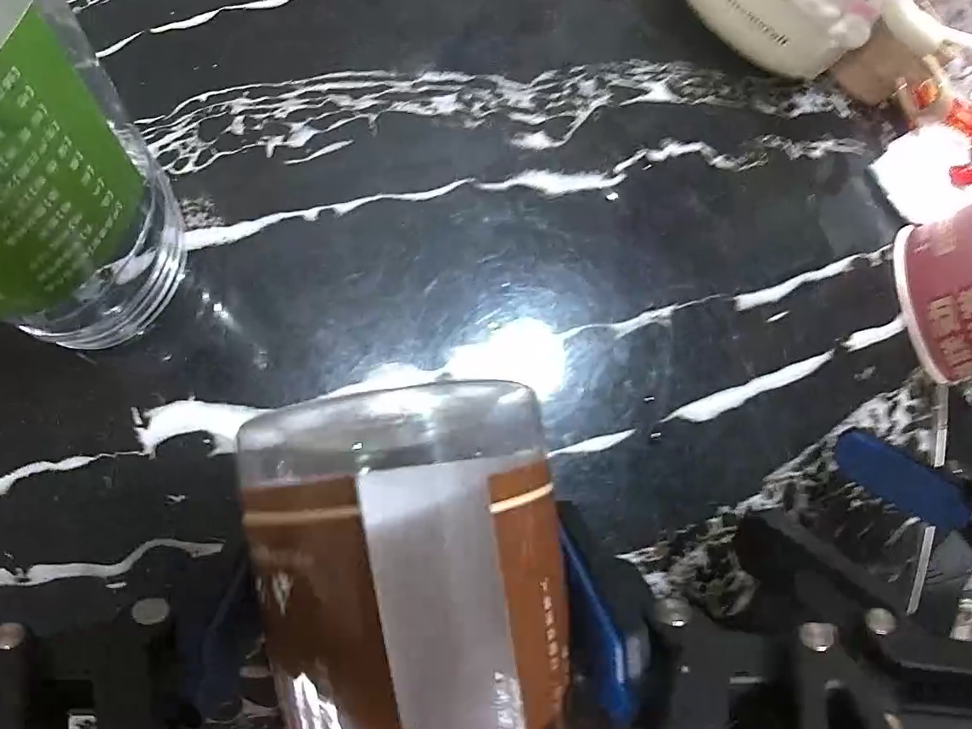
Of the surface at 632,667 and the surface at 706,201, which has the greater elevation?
Of the surface at 632,667 and the surface at 706,201, the surface at 632,667 is higher.
